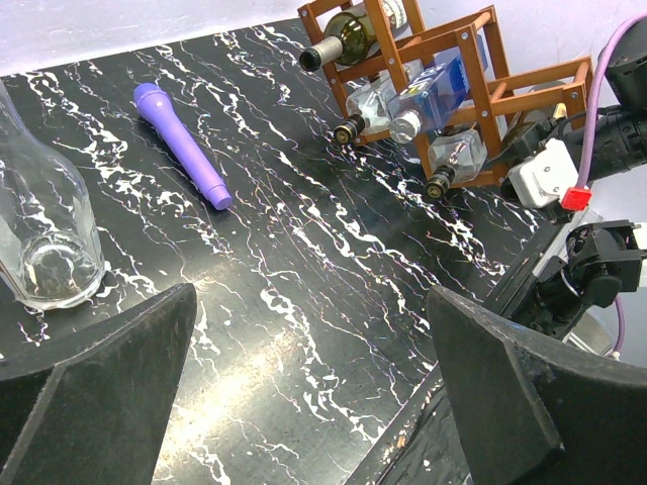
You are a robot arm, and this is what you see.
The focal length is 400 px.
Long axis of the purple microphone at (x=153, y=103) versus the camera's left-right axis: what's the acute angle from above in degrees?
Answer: 48 deg
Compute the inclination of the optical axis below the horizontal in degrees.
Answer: 50 deg
